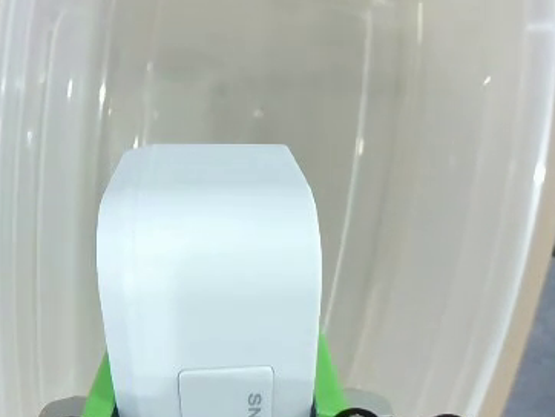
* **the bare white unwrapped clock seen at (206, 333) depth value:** 11 centimeters.
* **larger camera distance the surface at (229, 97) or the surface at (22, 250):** The surface at (229, 97).
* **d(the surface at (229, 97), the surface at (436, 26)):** 12 centimeters.
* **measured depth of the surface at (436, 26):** 27 centimeters.
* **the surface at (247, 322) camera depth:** 11 centimeters.
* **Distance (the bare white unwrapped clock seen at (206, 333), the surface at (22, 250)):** 13 centimeters.
